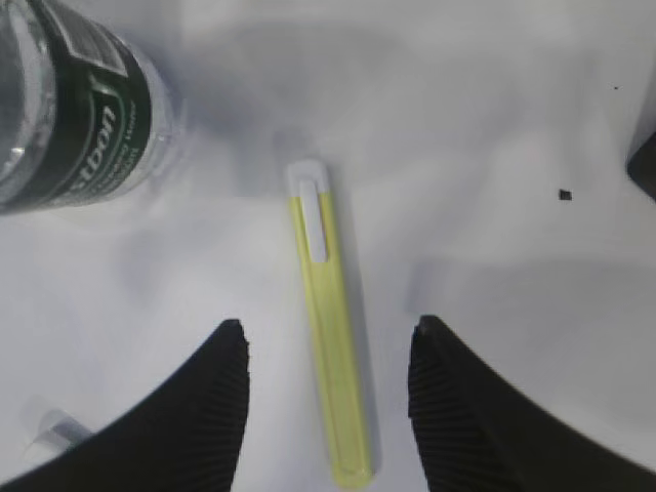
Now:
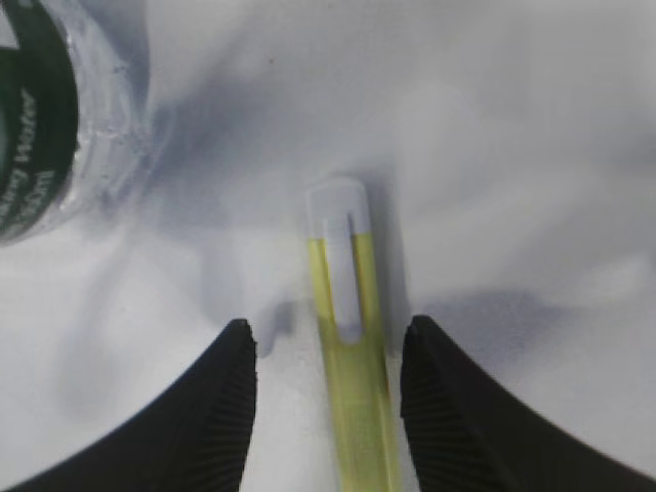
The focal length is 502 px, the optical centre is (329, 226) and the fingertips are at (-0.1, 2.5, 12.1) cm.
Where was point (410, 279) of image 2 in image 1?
[358, 232]
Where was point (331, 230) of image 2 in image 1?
[304, 189]
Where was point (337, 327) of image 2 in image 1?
[310, 254]
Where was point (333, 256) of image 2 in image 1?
[306, 206]
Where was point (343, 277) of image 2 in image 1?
[313, 219]
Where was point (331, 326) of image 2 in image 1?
[306, 256]
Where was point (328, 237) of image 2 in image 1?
[302, 194]
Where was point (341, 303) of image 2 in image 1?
[312, 237]
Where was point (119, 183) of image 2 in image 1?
[162, 169]
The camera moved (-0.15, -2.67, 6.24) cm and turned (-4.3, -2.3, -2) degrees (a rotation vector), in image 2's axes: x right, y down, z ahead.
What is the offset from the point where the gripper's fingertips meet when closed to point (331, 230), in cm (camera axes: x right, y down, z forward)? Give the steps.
Same point in image 1: (304, 189)
Lens distortion: small
Without the rotation = (304, 189) rotated by (4.3, 2.3, 2) degrees = (326, 150)
Parallax in y = 150 − 230 = -80 px
Pixels from centre = 150 − 226 = -76 px
Depth = (focal length × move down − pixels from centre × move ahead) ÷ parallax = (502 × (-2.67) − (-76) × 6.24) ÷ (-80) = (-1340.34 − (-474.24)) ÷ (-80) = -866.1 ÷ (-80) = 10.8 cm
Right of the camera = (x − centre x) × depth ÷ focal length = (331 − 329) × 10.8 ÷ 502 = 0.0 cm
Down from the camera = (y − centre y) × depth ÷ focal length = (230 − 226) × 10.8 ÷ 502 = 0.1 cm
From the fingertips = (right, down, depth) − fingertips = (0.0, 0.1, 10.8) − (-0.1, 2.5, 12.1) = (0.1, -2.4, -1.3) cm
Would closing now pinch that exact spot? no
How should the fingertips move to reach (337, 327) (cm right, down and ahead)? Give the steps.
Same point in image 1: (310, 254)
Lens distortion: small
Without the rotation = (310, 254) rotated by (4.3, 2.3, 2) degrees = (330, 216)
Parallax in y = 216 − 327 = -111 px
Pixels from centre = 216 − 226 = -10 px
Depth = (focal length × move down − pixels from centre × move ahead) ÷ parallax = (502 × (-2.67) − (-10) × 6.24) ÷ (-111) = (-1340.34 − (-62.4)) ÷ (-111) = -1277.94 ÷ (-111) = 11.5 cm
Right of the camera = (x − centre x) × depth ÷ focal length = (337 − 329) × 11.5 ÷ 502 = 0.2 cm
Down from the camera = (y − centre y) × depth ÷ focal length = (327 − 226) × 11.5 ÷ 502 = 2.3 cm
From the fingertips = (right, down, depth) − fingertips = (0.2, 2.3, 11.5) − (-0.1, 2.5, 12.1) = (0.3, -0.2, -0.6) cm
Would closing now pinch that exact spot? yes
